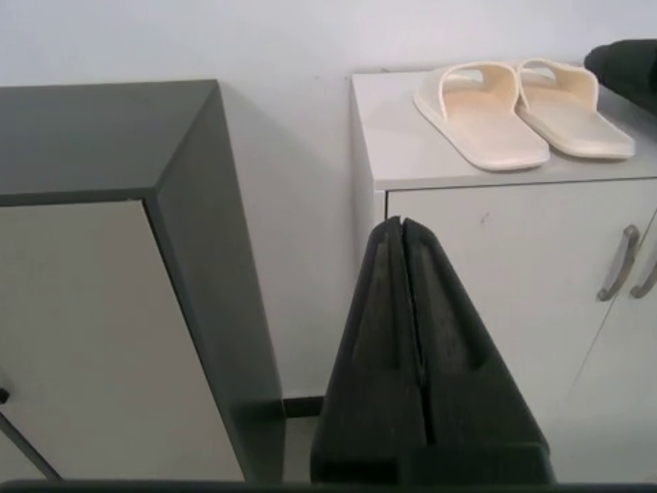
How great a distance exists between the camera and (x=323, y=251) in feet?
1.953

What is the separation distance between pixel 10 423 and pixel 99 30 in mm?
383

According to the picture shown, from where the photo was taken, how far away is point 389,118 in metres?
0.378

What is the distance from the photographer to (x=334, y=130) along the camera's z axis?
1.641 feet

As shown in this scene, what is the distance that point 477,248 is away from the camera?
1.096 ft

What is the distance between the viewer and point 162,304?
1.186 feet

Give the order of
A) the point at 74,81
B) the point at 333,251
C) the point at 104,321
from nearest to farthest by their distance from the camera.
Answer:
the point at 104,321 → the point at 74,81 → the point at 333,251

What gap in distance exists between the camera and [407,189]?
30.5 cm

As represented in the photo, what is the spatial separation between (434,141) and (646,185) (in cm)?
15.7

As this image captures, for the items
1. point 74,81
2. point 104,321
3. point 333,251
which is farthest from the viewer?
point 333,251

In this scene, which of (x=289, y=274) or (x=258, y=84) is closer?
(x=258, y=84)

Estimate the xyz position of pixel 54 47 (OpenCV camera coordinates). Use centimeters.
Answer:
(-26.2, -19.1, 45.0)

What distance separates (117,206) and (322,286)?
360 mm

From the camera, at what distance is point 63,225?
0.318m

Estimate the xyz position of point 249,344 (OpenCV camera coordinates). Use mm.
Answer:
(-95, 120, 553)

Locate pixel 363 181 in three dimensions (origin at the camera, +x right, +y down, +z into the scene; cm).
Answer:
(3.1, -5.6, 38.6)

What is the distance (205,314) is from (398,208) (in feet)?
0.644

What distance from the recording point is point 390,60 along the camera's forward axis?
458 mm

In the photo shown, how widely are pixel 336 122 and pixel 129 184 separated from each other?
0.823 feet

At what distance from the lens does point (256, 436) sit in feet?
1.853

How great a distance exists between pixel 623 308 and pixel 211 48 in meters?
0.461

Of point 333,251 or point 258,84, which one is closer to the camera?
point 258,84

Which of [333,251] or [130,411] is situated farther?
[333,251]
